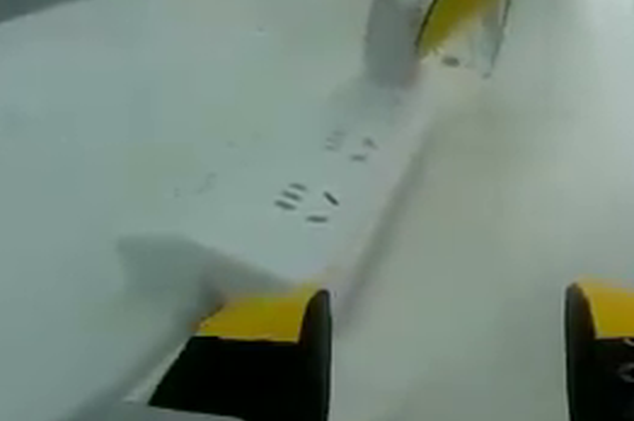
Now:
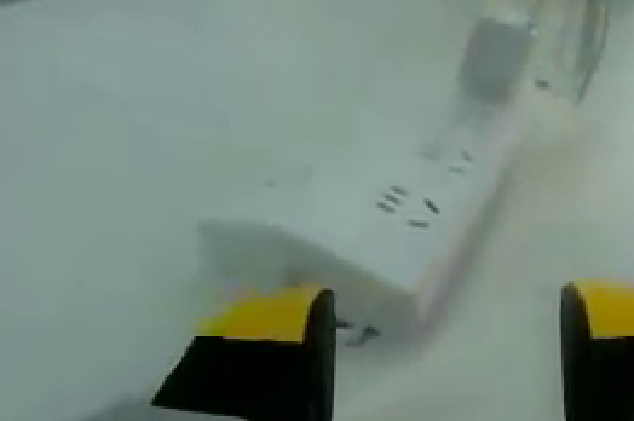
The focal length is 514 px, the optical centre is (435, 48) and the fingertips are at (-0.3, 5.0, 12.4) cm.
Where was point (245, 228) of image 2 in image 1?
[161, 240]
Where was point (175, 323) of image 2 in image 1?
[109, 341]
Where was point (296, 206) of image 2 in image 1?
[204, 213]
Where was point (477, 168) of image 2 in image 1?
[384, 154]
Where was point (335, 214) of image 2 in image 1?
[238, 217]
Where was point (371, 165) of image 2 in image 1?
[275, 162]
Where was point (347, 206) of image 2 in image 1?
[249, 208]
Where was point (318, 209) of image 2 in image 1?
[223, 214]
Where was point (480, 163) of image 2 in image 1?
[387, 149]
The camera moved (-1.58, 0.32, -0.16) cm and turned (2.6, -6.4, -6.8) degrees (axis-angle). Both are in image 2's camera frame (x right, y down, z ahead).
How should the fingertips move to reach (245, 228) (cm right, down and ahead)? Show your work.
Match in image 1: (161, 240)
Lens distortion: too large to triangulate
Depth ≈ 17.3 cm
Right of the camera ≈ -7.1 cm
Down from the camera ≈ 6.7 cm
Offset = (right, down, depth) − fingertips = (-7.1, 6.7, 17.3) − (-0.3, 5.0, 12.4) = (-6.8, 1.7, 4.9) cm
Would closing now pinch that exact spot? no
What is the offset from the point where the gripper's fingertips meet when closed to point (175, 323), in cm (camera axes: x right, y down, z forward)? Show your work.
Match in image 1: (109, 341)
Lens distortion: too large to triangulate
Depth ≈ 15.1 cm
Right of the camera ≈ -9.6 cm
Down from the camera ≈ 10.1 cm
Offset = (right, down, depth) − fingertips = (-9.6, 10.1, 15.1) − (-0.3, 5.0, 12.4) = (-9.3, 5.1, 2.7) cm
Would closing now pinch that exact spot? no
